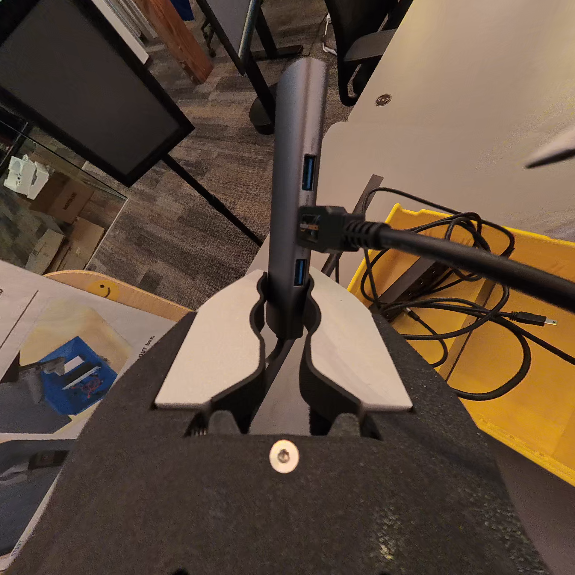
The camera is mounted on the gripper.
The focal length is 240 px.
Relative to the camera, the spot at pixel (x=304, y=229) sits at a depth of 98 mm.
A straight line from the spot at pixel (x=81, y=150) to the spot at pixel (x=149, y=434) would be 757 mm long.
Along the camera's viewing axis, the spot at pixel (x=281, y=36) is 2012 mm out.
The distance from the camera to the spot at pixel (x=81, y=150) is 557 mm.
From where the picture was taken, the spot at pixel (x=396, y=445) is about 55 mm away.
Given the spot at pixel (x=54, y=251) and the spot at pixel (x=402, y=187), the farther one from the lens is the spot at pixel (x=54, y=251).
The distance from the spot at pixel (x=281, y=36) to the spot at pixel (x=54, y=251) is 2884 mm.
